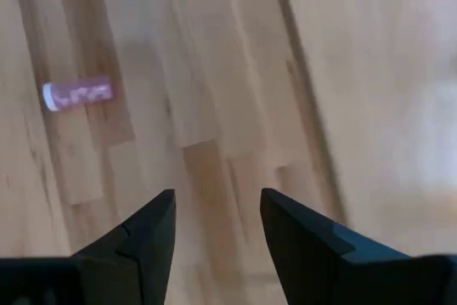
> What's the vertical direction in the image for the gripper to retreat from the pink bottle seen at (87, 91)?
down
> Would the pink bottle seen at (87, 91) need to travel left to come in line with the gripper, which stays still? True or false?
false
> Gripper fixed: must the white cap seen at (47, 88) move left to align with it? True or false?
false
